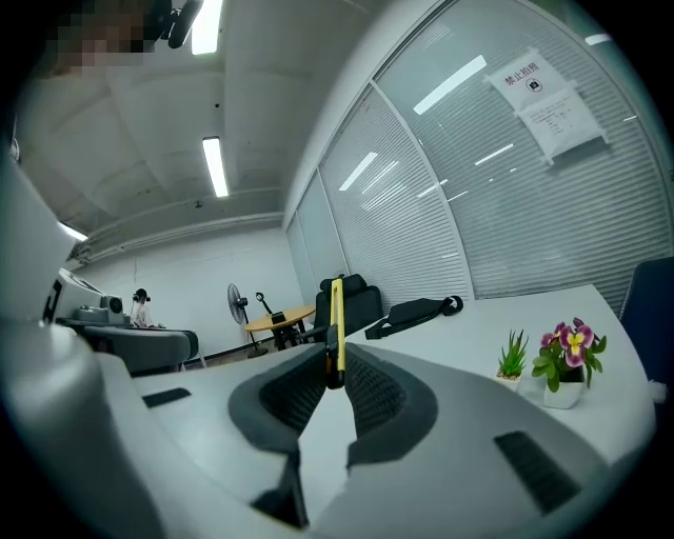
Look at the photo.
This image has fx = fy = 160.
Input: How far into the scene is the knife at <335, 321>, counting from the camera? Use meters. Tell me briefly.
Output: The estimated depth of the knife at <335, 321> from the camera is 0.13 metres.
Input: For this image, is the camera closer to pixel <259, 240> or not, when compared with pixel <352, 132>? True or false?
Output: false
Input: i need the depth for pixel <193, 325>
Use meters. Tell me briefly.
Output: Pixel <193, 325> has a depth from the camera of 2.52 metres.
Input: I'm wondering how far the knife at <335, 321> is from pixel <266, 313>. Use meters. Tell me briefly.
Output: Straight-line distance, pixel <266, 313> to the knife at <335, 321>: 3.46 metres.
